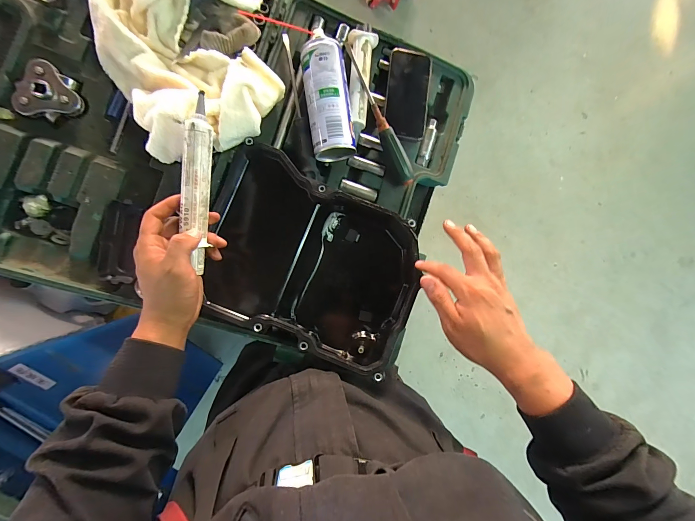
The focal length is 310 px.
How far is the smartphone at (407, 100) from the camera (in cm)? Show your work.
Opposite edges: (411, 50), (403, 139)
True size across the view ≈ 14.8 cm
Apparent size = sqrt((411 - 403)^2 + (139 - 50)^2) = 89 px
Depth = focal length * true size / apparent size = 310 * 14.8 / 89 = 51.6 cm
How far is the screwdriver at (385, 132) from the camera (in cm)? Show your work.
Opposite edges: (348, 44), (395, 184)
True size across the view ≈ 23.7 cm
Apparent size = sqrt((395 - 348)^2 + (184 - 44)^2) = 148 px
Depth = focal length * true size / apparent size = 310 * 23.7 / 148 = 49.6 cm
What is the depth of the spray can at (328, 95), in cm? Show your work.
Opposite edges: (318, 27), (337, 161)
True size across the view ≈ 20.6 cm
Apparent size = sqrt((337 - 318)^2 + (161 - 27)^2) = 135 px
Depth = focal length * true size / apparent size = 310 * 20.6 / 135 = 47.3 cm
